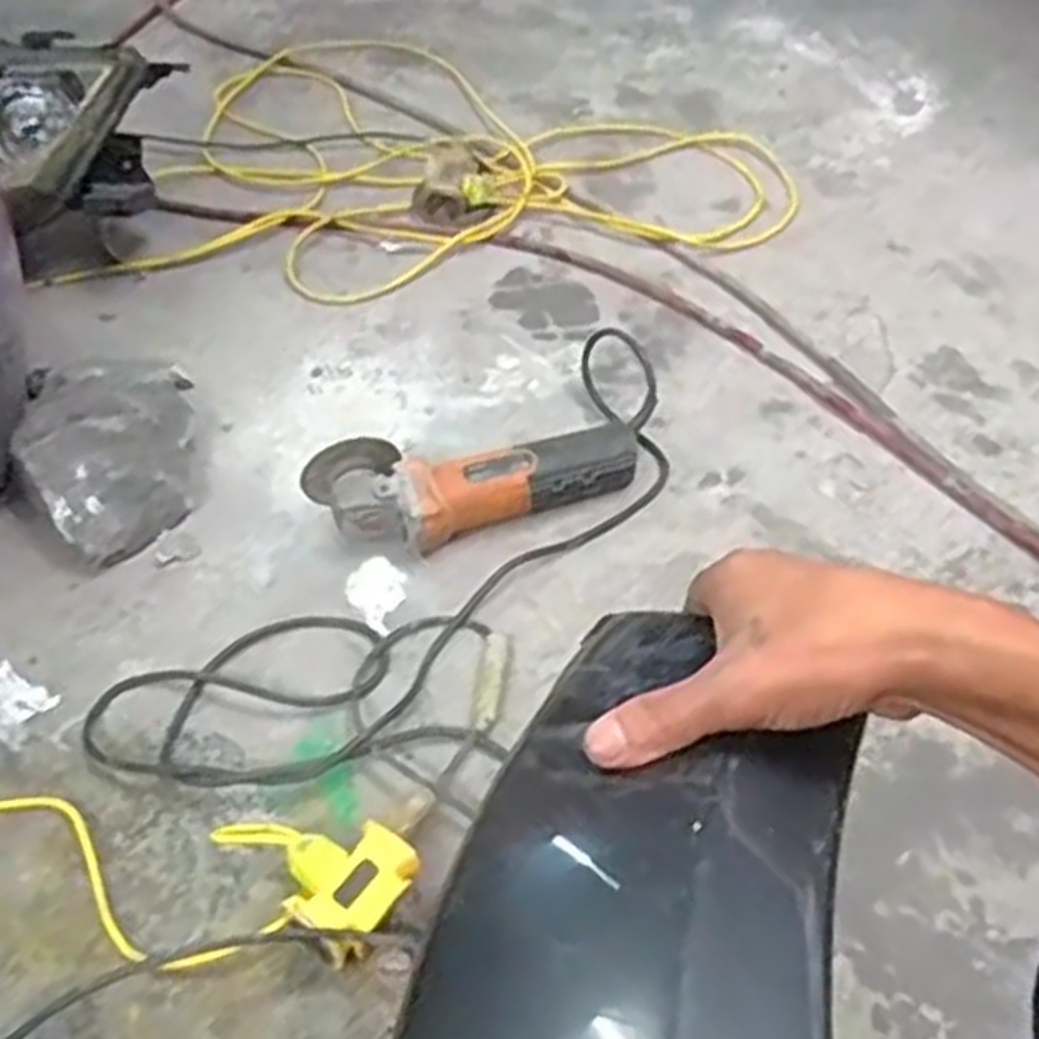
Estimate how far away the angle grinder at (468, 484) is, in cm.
97.1
